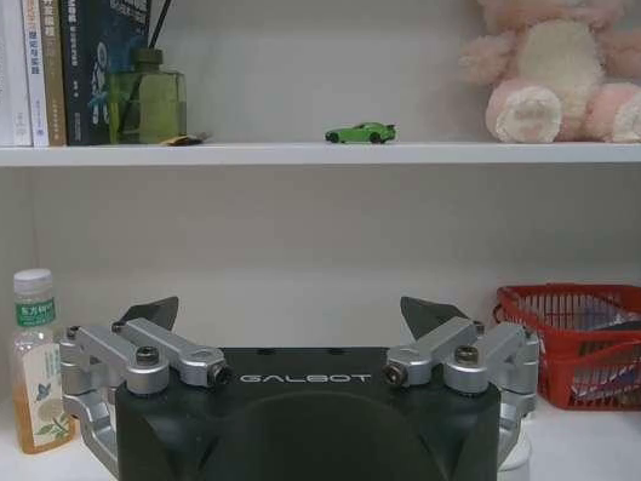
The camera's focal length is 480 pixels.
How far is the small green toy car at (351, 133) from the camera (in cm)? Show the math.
True span ≈ 8.0 cm
Opposite edges: (326, 133), (395, 133)
Span in the image = 395 − 326 = 69 px
Distance = focal length × true span ÷ span in the image = 480 × 8.0 ÷ 69 = 55.7 cm
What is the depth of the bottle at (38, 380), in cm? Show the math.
True span ≈ 20.6 cm
Opposite edges: (21, 272), (49, 449)
Span in the image = √((49 − 21)² + (449 − 272)²) = 179 px
Distance = focal length × true span ÷ span in the image = 480 × 20.6 ÷ 179 = 55.2 cm
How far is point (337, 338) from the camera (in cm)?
76.2
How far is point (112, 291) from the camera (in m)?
0.75
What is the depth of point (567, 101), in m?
0.57
